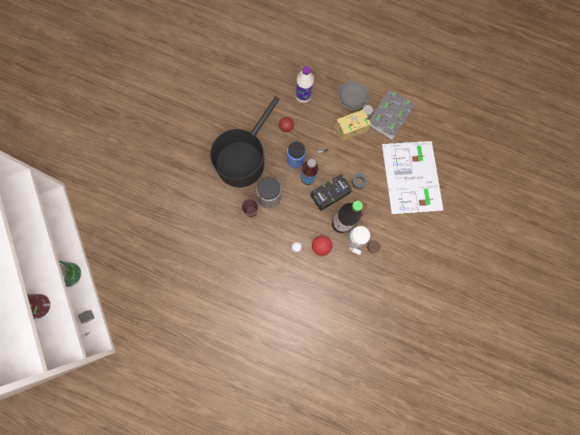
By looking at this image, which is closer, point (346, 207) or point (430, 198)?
point (346, 207)

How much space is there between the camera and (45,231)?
3.817ft

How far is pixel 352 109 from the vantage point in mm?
1487

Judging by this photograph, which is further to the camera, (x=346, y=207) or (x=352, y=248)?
(x=352, y=248)

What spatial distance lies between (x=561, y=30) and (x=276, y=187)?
1.522 meters

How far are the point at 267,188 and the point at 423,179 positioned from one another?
0.651 m

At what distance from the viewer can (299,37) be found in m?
1.580

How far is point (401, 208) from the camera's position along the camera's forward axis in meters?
1.433

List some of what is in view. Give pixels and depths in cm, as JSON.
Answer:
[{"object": "box", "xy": [352, 125], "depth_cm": 142.2}, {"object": "bottle", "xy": [347, 217], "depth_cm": 119.7}]

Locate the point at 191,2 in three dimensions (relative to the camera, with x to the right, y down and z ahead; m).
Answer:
(-0.438, -0.959, 1.599)

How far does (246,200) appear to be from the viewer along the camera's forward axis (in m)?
1.341

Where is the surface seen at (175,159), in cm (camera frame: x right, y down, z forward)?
(-46.2, -23.6, 144.5)

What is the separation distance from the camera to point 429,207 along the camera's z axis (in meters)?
1.438

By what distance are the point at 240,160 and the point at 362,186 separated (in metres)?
0.501

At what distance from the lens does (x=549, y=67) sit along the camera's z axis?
1590 mm

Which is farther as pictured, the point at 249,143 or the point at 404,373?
the point at 249,143

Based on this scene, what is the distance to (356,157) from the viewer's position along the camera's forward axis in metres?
1.473

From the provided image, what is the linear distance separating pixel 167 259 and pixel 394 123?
106.1 centimetres
